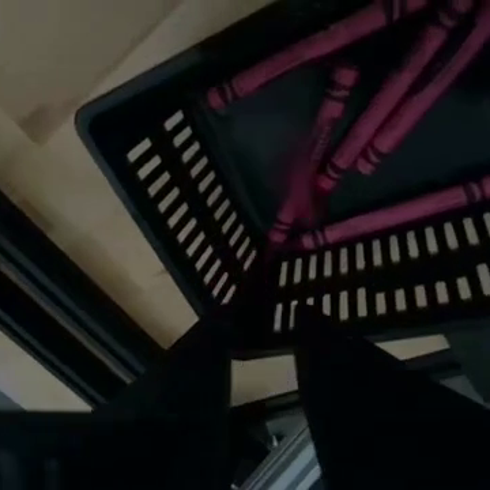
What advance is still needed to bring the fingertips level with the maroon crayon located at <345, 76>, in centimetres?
Looks like 6.7 cm.
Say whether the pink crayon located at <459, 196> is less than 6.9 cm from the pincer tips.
Nope
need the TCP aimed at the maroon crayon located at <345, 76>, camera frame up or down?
Should be up.
